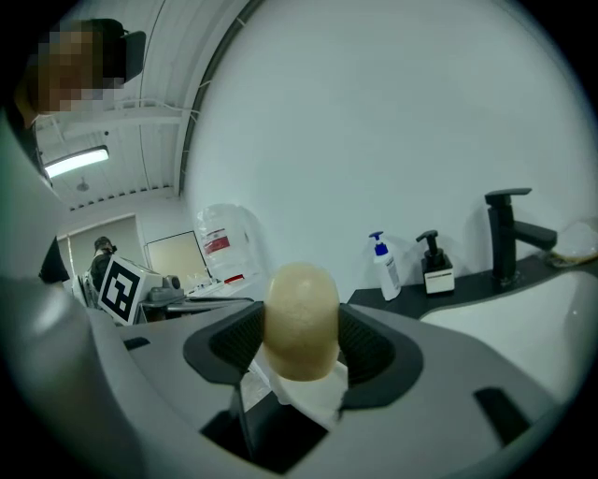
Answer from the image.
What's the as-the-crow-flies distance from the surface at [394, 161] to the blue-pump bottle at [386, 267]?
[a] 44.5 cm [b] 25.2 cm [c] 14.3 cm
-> b
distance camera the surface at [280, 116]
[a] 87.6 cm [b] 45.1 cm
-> b
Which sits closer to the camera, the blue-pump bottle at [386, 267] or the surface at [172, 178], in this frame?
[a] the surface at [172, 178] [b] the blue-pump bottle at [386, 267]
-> b
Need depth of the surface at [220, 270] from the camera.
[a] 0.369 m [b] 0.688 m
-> b
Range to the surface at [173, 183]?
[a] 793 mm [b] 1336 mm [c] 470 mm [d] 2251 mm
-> d
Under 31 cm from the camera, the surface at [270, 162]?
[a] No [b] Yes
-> a
